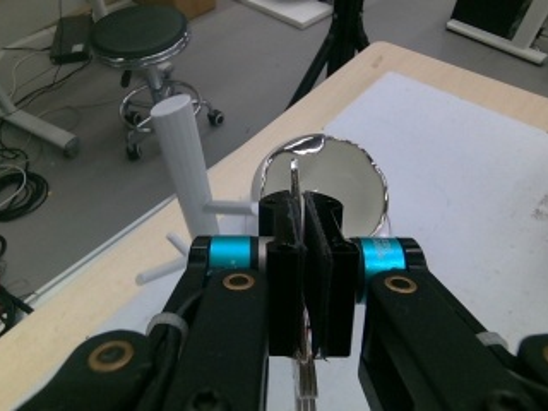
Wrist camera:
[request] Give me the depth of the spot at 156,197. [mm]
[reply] 1321 mm
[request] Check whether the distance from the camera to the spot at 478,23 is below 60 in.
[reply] no
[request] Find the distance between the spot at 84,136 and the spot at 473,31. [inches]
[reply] 75.4 in
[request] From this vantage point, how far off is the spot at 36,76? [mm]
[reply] 1799 mm
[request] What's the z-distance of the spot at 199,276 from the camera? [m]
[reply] 0.082 m
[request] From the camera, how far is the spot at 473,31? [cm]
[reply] 188.0 cm
